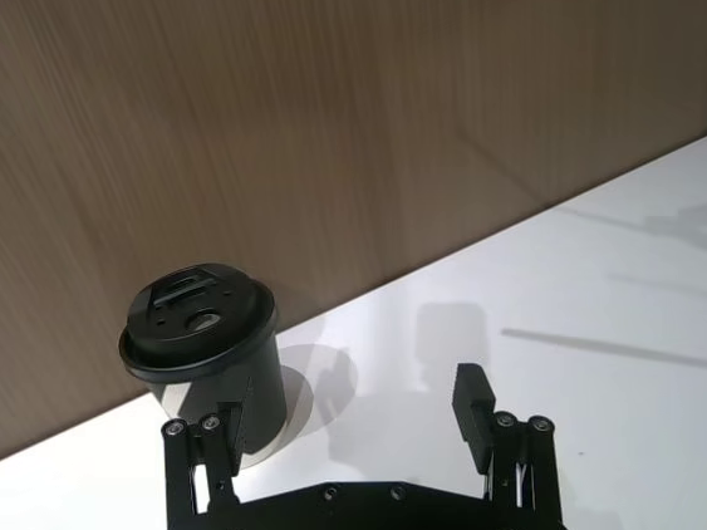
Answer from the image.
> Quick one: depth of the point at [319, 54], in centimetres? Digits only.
34.9
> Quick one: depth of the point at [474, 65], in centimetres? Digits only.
41.8
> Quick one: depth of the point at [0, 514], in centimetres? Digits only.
29.2
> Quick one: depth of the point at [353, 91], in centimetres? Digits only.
37.2
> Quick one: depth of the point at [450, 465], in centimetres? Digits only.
27.4
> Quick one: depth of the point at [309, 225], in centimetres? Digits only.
39.5
